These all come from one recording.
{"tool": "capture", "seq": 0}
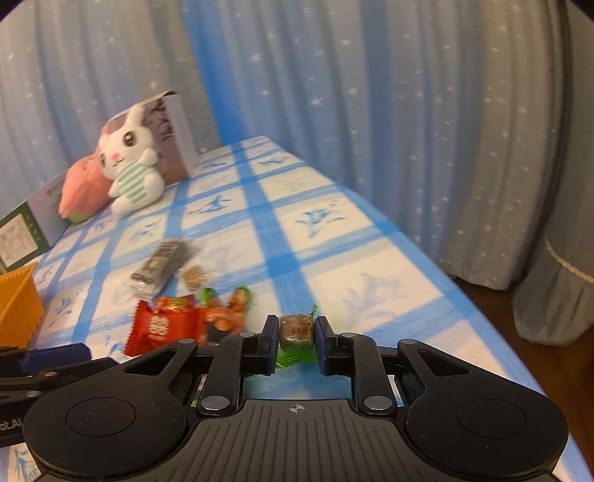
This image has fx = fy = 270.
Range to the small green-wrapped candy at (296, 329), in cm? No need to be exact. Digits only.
13
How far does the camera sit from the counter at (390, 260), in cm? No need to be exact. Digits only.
23
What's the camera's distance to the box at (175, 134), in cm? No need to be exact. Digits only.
46
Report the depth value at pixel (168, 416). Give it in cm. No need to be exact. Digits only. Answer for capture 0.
5
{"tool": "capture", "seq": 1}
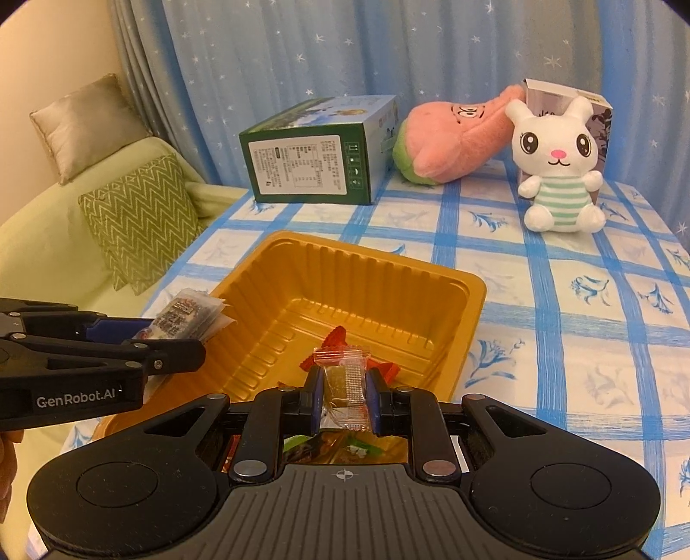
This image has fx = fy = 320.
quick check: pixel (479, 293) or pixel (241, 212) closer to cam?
pixel (479, 293)
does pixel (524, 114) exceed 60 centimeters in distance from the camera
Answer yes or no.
no
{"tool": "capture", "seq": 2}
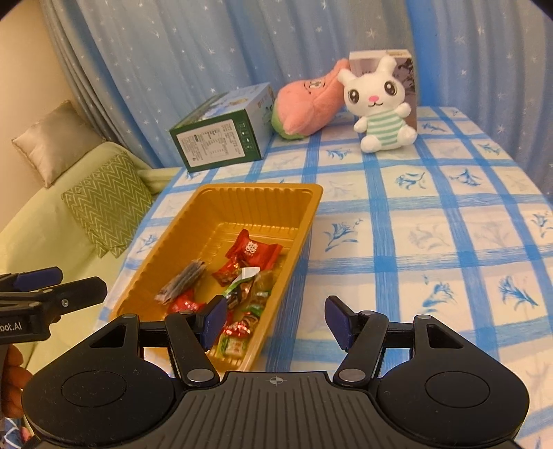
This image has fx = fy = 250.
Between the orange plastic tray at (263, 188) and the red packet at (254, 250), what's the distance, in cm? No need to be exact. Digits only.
9
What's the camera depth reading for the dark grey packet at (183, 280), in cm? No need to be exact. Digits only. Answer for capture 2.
33
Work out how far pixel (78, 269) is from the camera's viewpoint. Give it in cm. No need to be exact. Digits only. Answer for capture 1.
88
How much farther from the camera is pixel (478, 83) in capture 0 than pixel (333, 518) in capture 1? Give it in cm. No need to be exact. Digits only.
55
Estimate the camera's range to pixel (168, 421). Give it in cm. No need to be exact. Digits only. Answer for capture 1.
7
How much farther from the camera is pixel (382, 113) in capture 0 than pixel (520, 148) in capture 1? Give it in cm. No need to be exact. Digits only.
30
